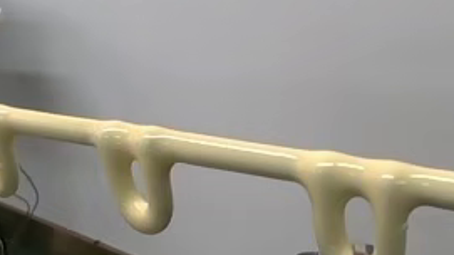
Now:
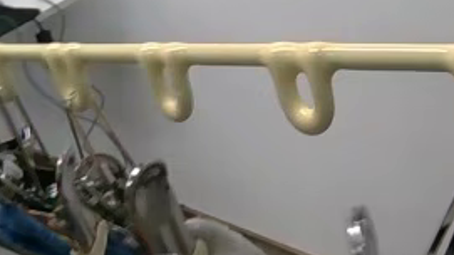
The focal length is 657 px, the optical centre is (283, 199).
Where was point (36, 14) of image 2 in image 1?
out of view
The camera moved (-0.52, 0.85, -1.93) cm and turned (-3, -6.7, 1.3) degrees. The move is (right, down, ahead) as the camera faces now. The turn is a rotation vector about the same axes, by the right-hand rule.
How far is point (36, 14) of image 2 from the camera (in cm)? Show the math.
Same point in image 1: out of view, so can't triangulate
Depth by eye: about 105.7 cm
